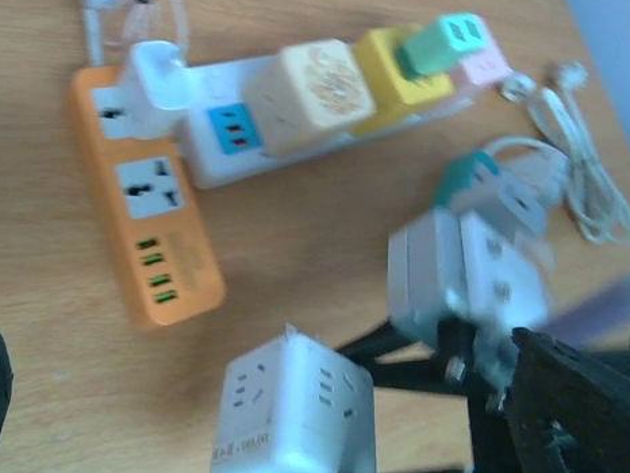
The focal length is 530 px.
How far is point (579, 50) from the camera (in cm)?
71.3
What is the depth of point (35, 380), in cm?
27.3
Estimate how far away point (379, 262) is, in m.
0.413
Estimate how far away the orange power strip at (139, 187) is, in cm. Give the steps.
Physical size ≈ 15.5 cm
Endpoints: (99, 67), (183, 319)
Size in the image = √((183 − 99)² + (319 − 67)²) = 266 px
Depth = focal length × physical size / size in the image = 530 × 15.5 / 266 = 30.9 cm
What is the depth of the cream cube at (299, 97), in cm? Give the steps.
Physical size ≈ 7.5 cm
Endpoints: (253, 118), (359, 70)
Size in the image = √((359 − 253)² + (118 − 70)²) = 116 px
Depth = focal length × physical size / size in the image = 530 × 7.5 / 116 = 34.3 cm
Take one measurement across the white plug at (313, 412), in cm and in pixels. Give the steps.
Physical size ≈ 7.0 cm
Endpoints: (221, 412), (373, 412)
Size in the image = 373 − 221 = 152 px
